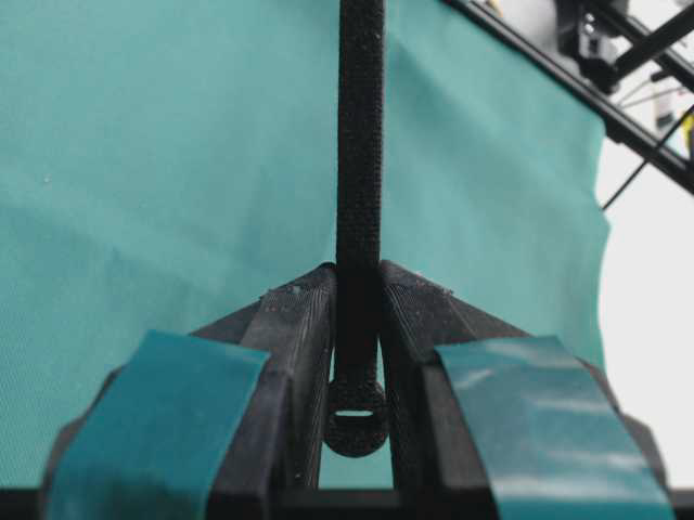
The actual distance between the spot at pixel <465, 237> and the spot at pixel <491, 207> is close to 4 cm.
Of the spot at pixel <23, 470> and the spot at pixel <508, 264>, the one in front from the camera's view is the spot at pixel <23, 470>.
Of the spot at pixel <576, 46> and the spot at pixel <126, 315>, the one with the larger depth is the spot at pixel <576, 46>.
The real-world distance between the spot at pixel <23, 470> and the spot at pixel <576, 46> is approximately 62 cm.
